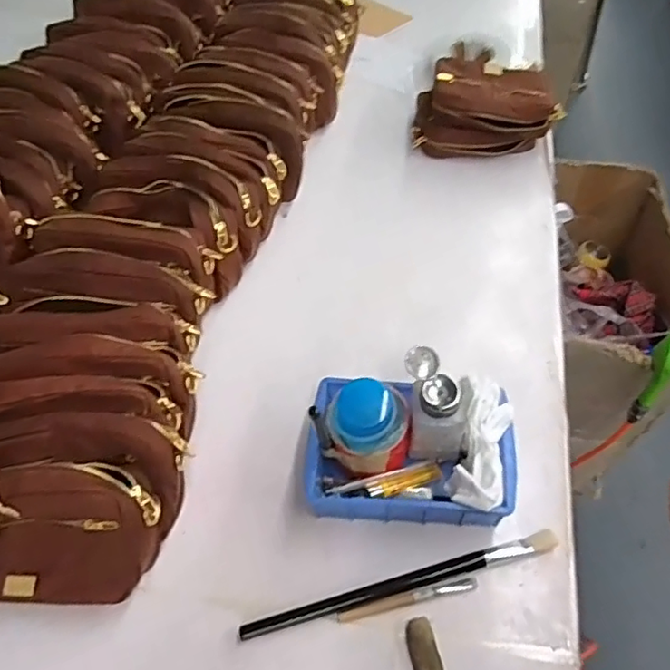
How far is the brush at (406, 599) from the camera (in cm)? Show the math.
Opposite edges: (335, 618), (476, 581)
Real size across the line of sight ≈ 13.2 cm
Size in pixels = √((476 - 335)² + (618 - 581)²) = 146 px
Focal length ≈ 570 px
Distance from the camera = focal length · real size / size in pixels = 570 · 13.2 / 146 = 51.5 cm
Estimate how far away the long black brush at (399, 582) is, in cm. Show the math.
Opposite edges: (239, 634), (556, 538)
Real size across the line of sight ≈ 30.6 cm
Size in pixels = √((556 - 239)² + (634 - 538)²) = 331 px
Distance from the camera = focal length · real size / size in pixels = 570 · 30.6 / 331 = 52.7 cm
